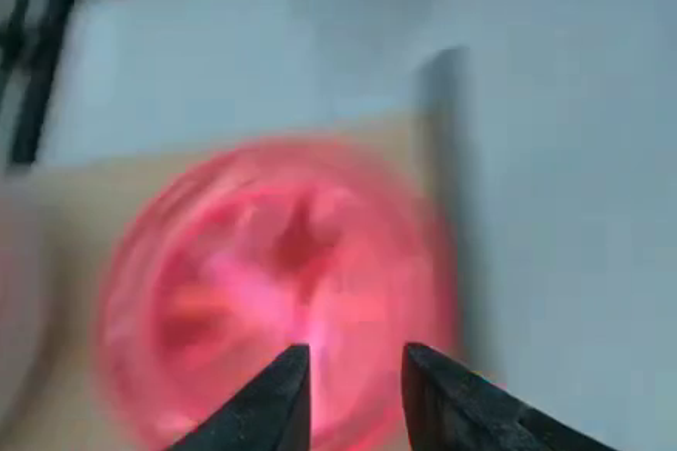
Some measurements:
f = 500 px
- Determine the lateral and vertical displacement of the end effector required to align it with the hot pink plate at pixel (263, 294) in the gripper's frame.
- 3.4 centimetres to the left; 3.1 centimetres down
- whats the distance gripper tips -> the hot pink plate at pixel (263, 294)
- About 13.3 centimetres
